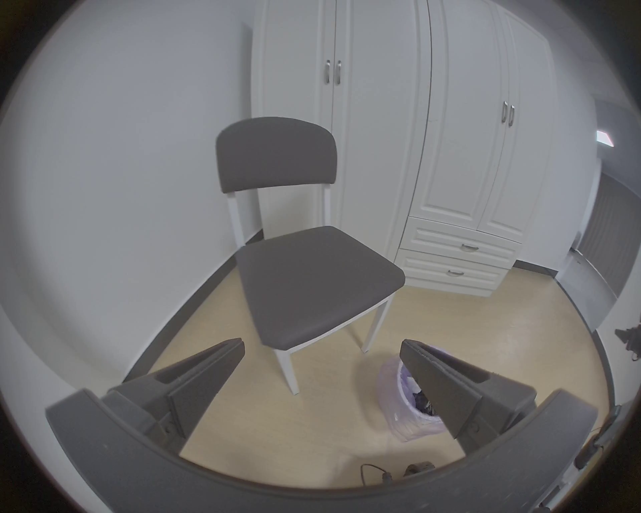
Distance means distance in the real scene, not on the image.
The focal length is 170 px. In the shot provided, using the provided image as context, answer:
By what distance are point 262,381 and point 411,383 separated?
0.53 metres

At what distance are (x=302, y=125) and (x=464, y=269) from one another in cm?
110.1

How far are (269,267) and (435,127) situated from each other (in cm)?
83.7

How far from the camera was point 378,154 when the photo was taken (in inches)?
25.98

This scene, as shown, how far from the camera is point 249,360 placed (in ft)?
2.03

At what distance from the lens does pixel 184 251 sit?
698 mm

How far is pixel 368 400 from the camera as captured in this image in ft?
1.66

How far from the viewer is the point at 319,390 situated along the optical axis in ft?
1.77

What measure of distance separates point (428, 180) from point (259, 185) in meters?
0.70

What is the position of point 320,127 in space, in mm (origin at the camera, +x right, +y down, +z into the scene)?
(2, -421, 480)

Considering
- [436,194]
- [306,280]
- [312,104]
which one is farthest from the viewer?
[436,194]

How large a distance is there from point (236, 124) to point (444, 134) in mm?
785

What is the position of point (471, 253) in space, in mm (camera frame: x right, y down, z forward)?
(847, -19, 771)

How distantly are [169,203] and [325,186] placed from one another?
2.155ft

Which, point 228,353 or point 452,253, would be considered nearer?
point 228,353

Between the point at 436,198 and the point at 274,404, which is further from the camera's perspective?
the point at 436,198

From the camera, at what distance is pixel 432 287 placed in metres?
0.98

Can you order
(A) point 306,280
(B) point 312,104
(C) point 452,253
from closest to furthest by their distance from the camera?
(A) point 306,280, (B) point 312,104, (C) point 452,253

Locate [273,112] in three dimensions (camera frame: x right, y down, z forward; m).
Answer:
(-0.211, -0.667, 0.639)

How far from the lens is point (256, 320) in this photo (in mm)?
311

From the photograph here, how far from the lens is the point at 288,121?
426 mm

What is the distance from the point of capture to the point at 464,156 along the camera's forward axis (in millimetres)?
551

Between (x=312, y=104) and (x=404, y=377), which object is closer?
(x=404, y=377)
